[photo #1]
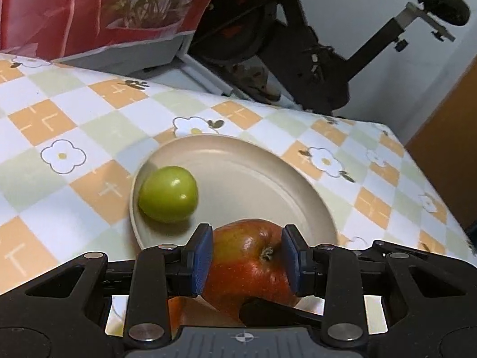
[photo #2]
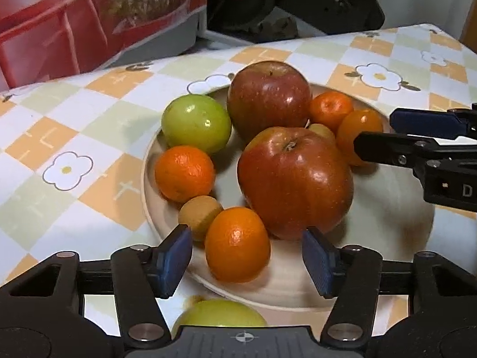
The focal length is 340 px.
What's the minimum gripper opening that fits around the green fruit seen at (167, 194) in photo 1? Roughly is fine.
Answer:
5 centimetres
